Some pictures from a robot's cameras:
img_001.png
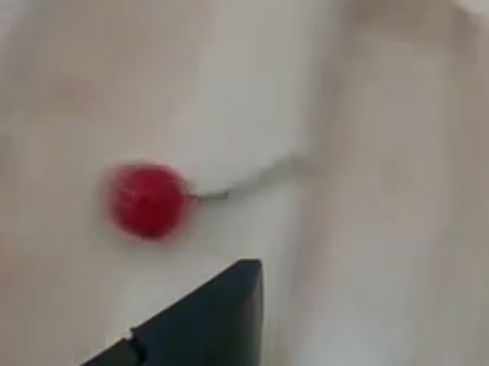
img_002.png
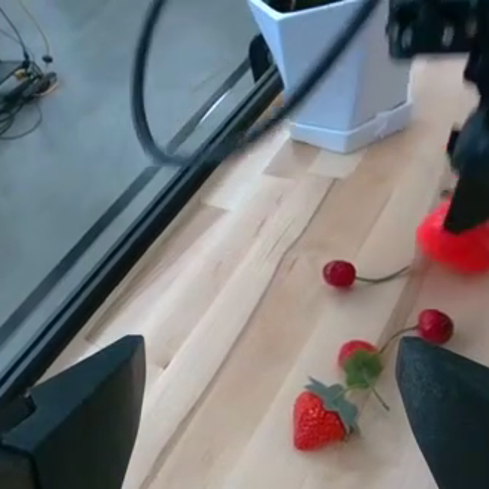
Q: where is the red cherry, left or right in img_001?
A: Left
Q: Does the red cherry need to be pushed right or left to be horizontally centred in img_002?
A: Left
